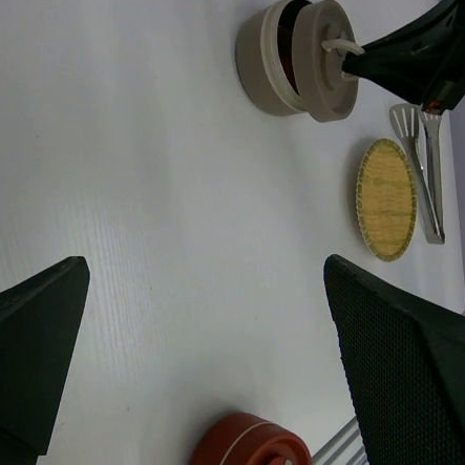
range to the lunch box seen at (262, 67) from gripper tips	30 cm
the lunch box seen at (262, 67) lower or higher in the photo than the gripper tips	higher
